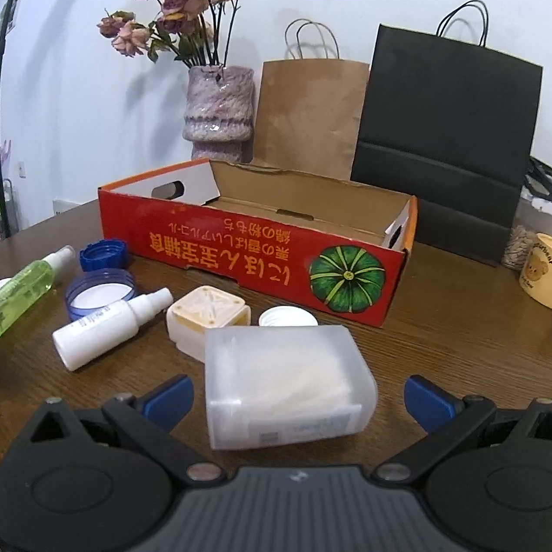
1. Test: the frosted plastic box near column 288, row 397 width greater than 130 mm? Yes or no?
no
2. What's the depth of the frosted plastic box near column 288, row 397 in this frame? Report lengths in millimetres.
~141 mm
